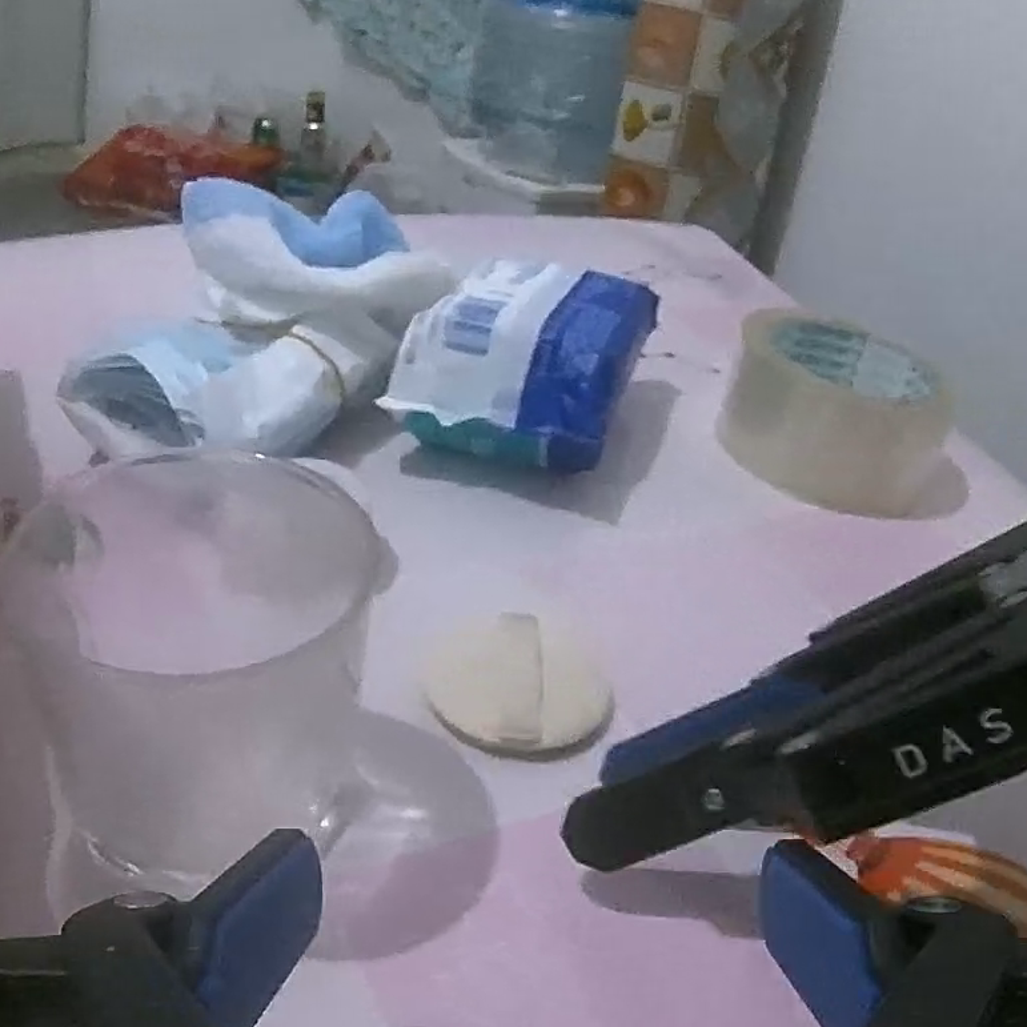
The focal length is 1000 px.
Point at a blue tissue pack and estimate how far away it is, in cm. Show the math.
Position in the image: (526, 362)
Endpoints: (414, 317), (619, 399)
Size in pixels = sqrt((619 - 414)^2 + (399 - 317)^2) = 221 px
Physical size: about 8.0 cm
Distance from the camera = focal length * physical size / size in pixels = 1000 * 8.0 / 221 = 36.2 cm
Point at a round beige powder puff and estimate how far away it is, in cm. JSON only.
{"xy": [520, 685], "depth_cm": 28.2}
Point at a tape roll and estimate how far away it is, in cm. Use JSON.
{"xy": [833, 409], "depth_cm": 37.1}
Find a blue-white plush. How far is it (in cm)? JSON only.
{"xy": [300, 256], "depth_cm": 35.7}
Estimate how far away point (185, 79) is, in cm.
224.6
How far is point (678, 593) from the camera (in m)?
0.332
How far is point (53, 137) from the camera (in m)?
2.317
